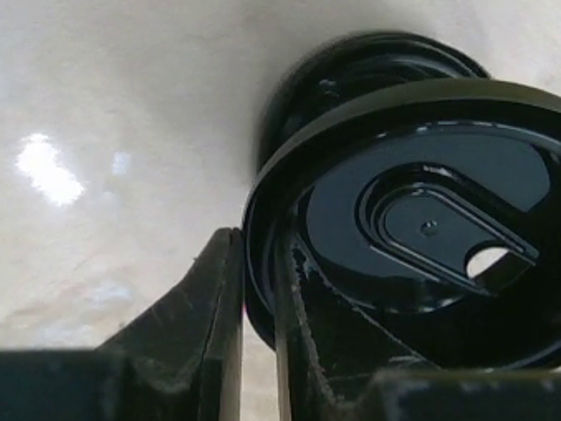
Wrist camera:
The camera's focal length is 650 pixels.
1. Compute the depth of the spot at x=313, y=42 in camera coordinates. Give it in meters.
It's roughly 0.227 meters from the lens.
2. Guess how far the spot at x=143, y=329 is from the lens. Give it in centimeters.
Looks like 9.0 centimeters.
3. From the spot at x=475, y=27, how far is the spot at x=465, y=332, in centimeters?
Straight line: 12.2 centimeters.
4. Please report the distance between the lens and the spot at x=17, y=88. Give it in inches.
The camera is 8.2 inches from the spot at x=17, y=88.
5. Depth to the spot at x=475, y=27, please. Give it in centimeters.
It's about 24.1 centimeters away.
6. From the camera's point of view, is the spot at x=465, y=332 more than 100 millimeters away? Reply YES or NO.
YES.
